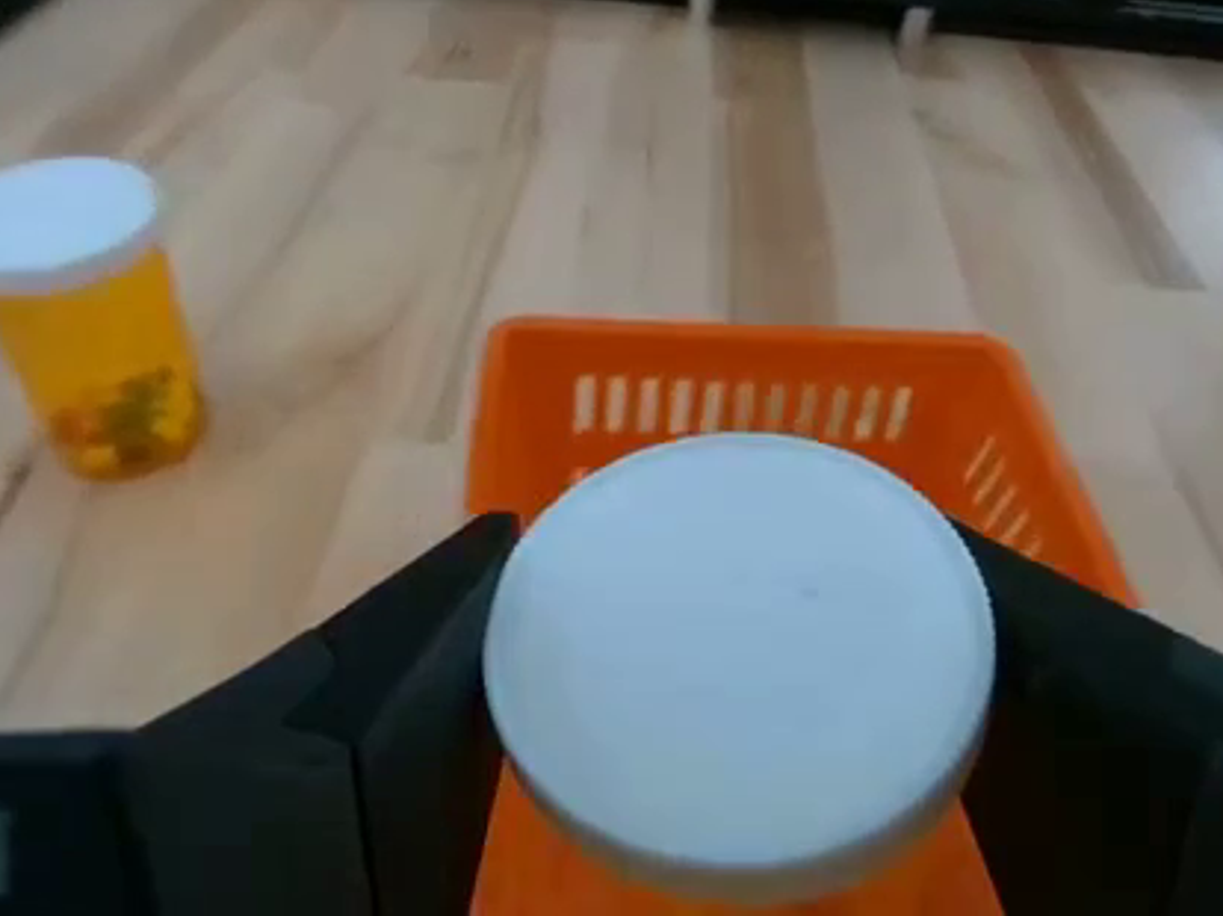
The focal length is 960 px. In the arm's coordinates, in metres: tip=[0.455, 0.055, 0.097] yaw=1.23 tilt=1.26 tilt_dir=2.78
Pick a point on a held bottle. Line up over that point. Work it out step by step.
Held bottle: at (742, 666)
Spot straight below the gripper: (724, 559)
Gap right in the picture ≈ -0.002 m
Gap up in the picture ≈ -0.025 m
Picture right, in the arm's axes = (cos(yaw), sin(yaw)) = (cos(1.23), sin(1.23)) = (0.334, 0.942)
Picture up, in the arm's axes = (-sin(yaw), cos(yaw)) = (-0.942, 0.334)
Move = gap right × picture right + gap up × picture up = -0.002 × (0.334, 0.942) + (-0.025) × (-0.942, 0.334) = (0.023, -0.010) m
Target = tip + move = (0.455, 0.055) + (0.023, -0.010) = (0.478, 0.045) m
Length of the move = √(0.023² + (-0.010)²) = 0.025 m
Lined up already (within 0.02 m)? 0.025 ≥ 0.02, so no
